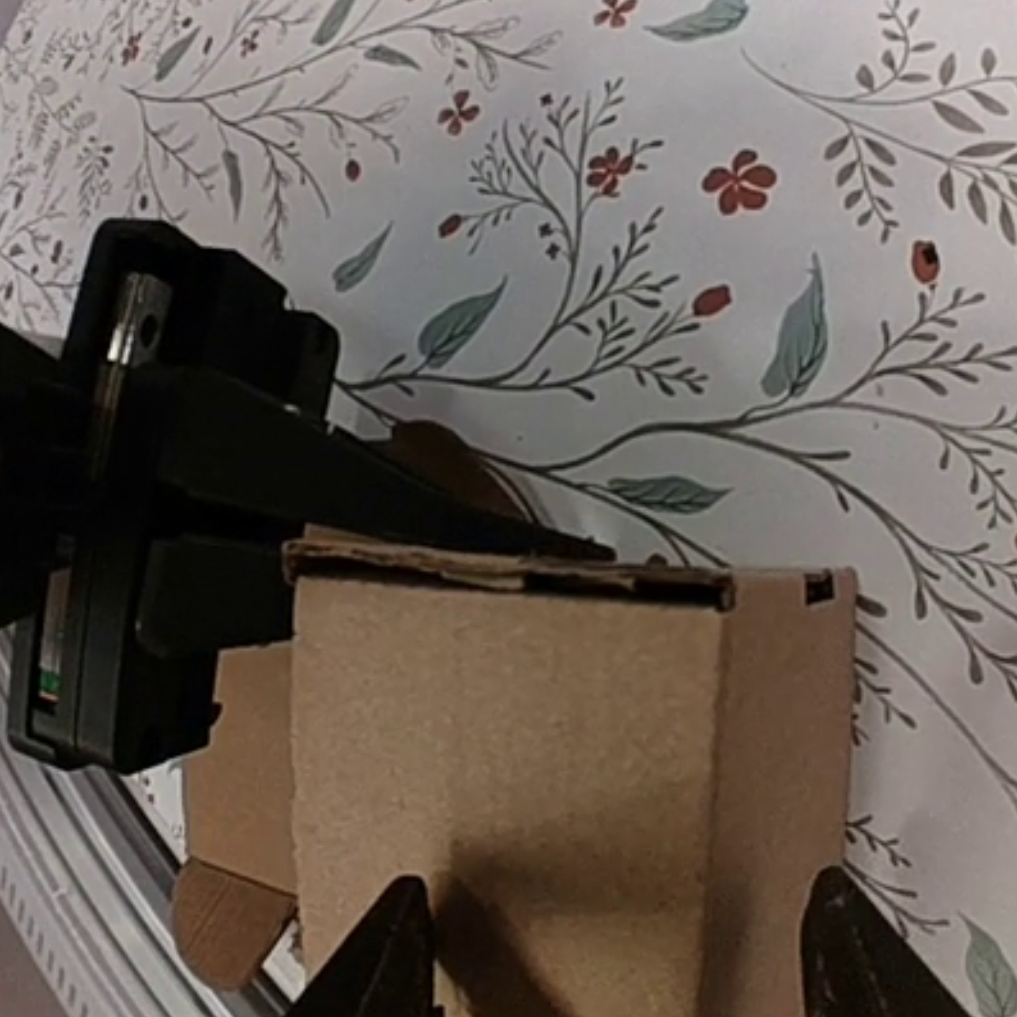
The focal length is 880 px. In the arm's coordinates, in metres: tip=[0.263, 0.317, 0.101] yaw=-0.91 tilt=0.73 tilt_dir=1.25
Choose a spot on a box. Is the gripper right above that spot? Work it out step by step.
Box: pixel (598, 751)
Spot straight below the gripper: (615, 913)
Gap right in the picture ≈ 0.003 m
Gap up in the picture ≈ 0.022 m
Picture right, in the arm's axes = (cos(yaw), sin(yaw)) = (cos(-0.91), sin(-0.91)) = (0.614, -0.790)
Picture up, in the arm's axes = (-sin(yaw), cos(yaw)) = (0.790, 0.614)
Move = gap right × picture right + gap up × picture up = 0.003 × (0.614, -0.790) + 0.022 × (0.790, 0.614) = (0.019, 0.011) m
Target = tip + move = (0.263, 0.317) + (0.019, 0.011) = (0.282, 0.328) m
Distance to move = √(0.019² + 0.011²) = 0.022 m
Lined up (within 0.02 m)? 0.022 ≥ 0.02, so no
